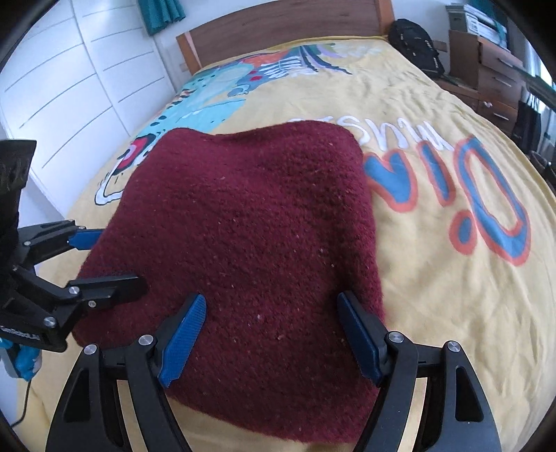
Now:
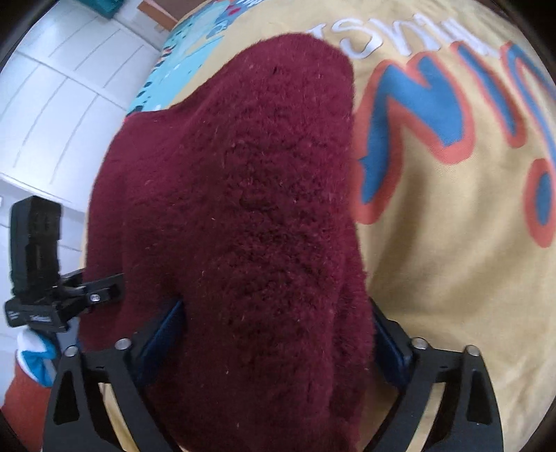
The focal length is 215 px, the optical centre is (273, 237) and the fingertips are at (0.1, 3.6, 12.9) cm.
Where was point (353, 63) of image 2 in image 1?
[362, 152]
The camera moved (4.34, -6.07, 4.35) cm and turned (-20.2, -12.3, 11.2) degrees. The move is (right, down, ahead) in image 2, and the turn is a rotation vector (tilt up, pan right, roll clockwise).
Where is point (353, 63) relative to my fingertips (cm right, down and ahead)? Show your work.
In image 1: (362, 152)
Lens distortion: too large to triangulate
Depth by eye ≈ 11.9 cm
Right of the camera ≈ 6.3 cm
Down from the camera ≈ -13.8 cm
Offset = (right, down, depth) - fingertips = (6.3, -13.8, 11.9) - (0.1, 3.6, 12.9) = (6.2, -17.4, -1.0) cm
If I closed now, would that point be between the fingertips? no
